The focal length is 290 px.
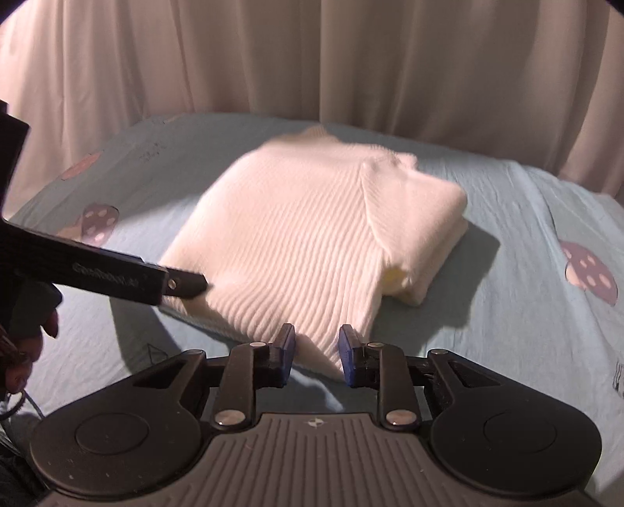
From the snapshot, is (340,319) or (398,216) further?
(398,216)

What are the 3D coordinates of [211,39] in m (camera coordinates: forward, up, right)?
(0.459, 0.494, -0.229)

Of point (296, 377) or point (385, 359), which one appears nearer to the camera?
point (385, 359)

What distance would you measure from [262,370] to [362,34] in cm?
53.9

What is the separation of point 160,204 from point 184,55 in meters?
0.46

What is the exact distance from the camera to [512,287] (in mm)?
214

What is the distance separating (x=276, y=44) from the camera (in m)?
0.44

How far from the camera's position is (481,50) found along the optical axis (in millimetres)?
333

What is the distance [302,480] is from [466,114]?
0.58 m

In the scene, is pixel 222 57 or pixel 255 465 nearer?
pixel 255 465

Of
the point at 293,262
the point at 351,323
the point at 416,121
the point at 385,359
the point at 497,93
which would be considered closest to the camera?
the point at 385,359

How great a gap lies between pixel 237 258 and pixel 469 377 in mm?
159

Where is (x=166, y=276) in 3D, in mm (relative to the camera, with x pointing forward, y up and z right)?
(125, -4, -71)

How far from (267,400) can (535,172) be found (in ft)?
1.69

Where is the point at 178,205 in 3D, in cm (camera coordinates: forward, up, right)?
(31.0, 7.3, -16.2)

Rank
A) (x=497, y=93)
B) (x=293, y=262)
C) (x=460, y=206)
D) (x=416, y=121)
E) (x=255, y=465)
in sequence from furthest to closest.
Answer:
(x=416, y=121) → (x=497, y=93) → (x=460, y=206) → (x=293, y=262) → (x=255, y=465)

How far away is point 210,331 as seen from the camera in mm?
192

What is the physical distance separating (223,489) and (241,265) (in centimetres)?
16.0

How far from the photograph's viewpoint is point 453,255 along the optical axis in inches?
9.52

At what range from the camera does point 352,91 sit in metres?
0.48

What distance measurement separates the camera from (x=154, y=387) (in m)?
0.07

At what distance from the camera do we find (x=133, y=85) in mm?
565

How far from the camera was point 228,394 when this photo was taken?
0.07 m
